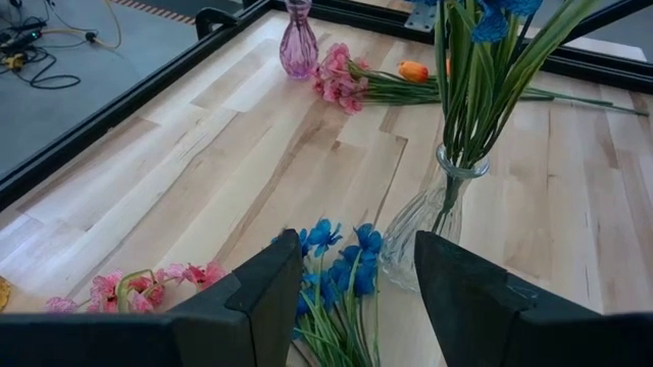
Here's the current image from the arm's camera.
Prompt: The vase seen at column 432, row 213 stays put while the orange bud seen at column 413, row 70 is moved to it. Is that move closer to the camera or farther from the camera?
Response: closer

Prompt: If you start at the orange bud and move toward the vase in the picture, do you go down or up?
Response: down

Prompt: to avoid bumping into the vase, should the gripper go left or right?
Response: left

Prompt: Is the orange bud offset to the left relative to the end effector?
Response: no

